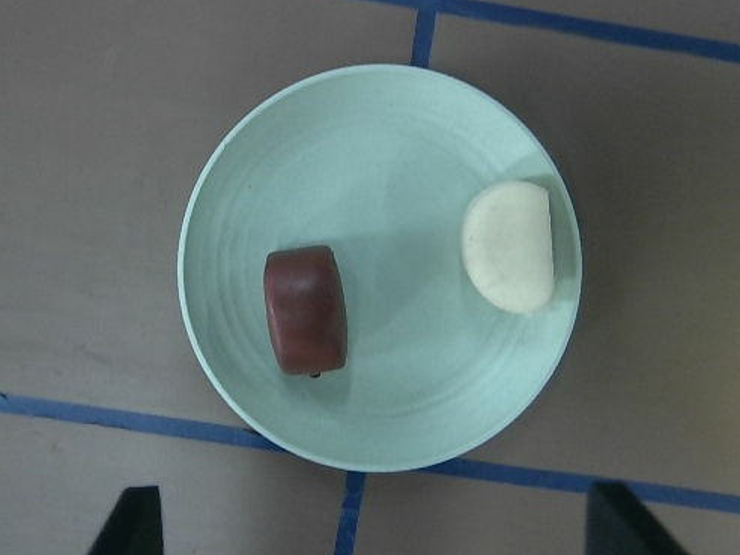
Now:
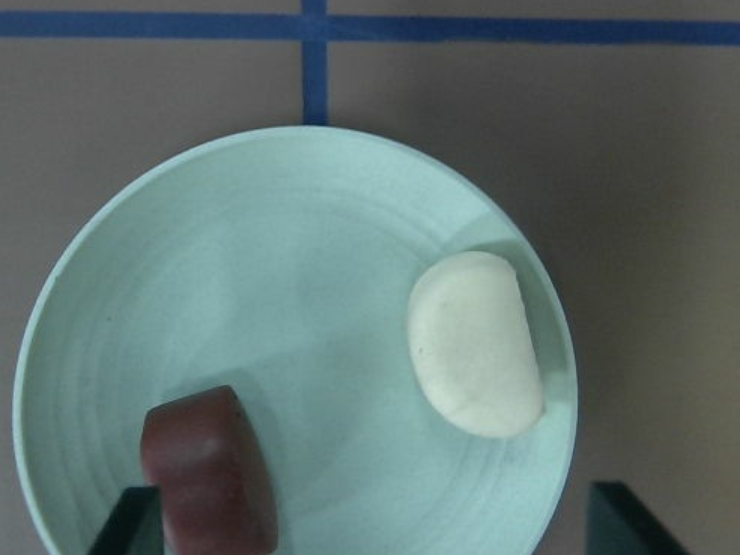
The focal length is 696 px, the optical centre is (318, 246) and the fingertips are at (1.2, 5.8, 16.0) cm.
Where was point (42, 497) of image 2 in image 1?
[189, 298]
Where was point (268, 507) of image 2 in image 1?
[343, 336]
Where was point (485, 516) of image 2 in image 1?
[497, 380]
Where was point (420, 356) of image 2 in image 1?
[469, 243]
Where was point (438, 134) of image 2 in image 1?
[507, 94]
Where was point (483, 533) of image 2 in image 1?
[494, 390]
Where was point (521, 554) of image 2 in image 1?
[519, 405]
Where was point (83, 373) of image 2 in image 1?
[225, 222]
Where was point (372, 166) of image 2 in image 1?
[456, 105]
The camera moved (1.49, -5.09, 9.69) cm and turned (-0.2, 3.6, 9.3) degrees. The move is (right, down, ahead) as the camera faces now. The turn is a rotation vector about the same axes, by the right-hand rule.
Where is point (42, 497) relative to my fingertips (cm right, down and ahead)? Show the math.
Same point in image 1: (189, 298)
Lens distortion: small
Without the rotation = (189, 298) rotated by (0.2, -3.6, -9.3) degrees = (154, 320)
Disparity in y = 320 − 497 = -177 px
Pixels from centre = 320 − 246 = 74 px
Depth = (focal length × move down − pixels from centre × move ahead) ÷ disparity = (696 × (-5.09) − 74 × 9.69) ÷ (-177) = (-3542.64 − 717.06) ÷ (-177) = -4259.7 ÷ (-177) = 24.1 cm
Right of the camera = (x − centre x) × depth ÷ focal length = (42 − 318) × 24.1 ÷ 696 = -9.6 cm
Down from the camera = (y − centre y) × depth ÷ focal length = (497 − 246) × 24.1 ÷ 696 = 8.7 cm
Offset = (right, down, depth) − fingertips = (-9.6, 8.7, 24.1) − (1.2, 5.8, 16.0) = (-10.8, 2.9, 8.1) cm
Between the fingers? no
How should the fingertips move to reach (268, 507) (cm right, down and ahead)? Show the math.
Same point in image 1: (343, 336)
Lens distortion: small
Without the rotation = (343, 336) rotated by (0.2, -3.6, -9.3) degrees = (313, 332)
Disparity in y = 332 − 507 = -175 px
Pixels from centre = 332 − 246 = 86 px
Depth = (focal length × move down − pixels from centre × move ahead) ÷ disparity = (696 × (-5.09) − 86 × 9.69) ÷ (-175) = (-3542.64 − 833.34) ÷ (-175) = -4375.98 ÷ (-175) = 25.0 cm
Right of the camera = (x − centre x) × depth ÷ focal length = (268 − 318) × 25.0 ÷ 696 = -1.8 cm
Down from the camera = (y − centre y) × depth ÷ focal length = (507 − 246) × 25.0 ÷ 696 = 9.4 cm
Offset = (right, down, depth) − fingertips = (-1.8, 9.4, 25.0) − (1.2, 5.8, 16.0) = (-3.0, 3.6, 9.0) cm
Between the fingers? no
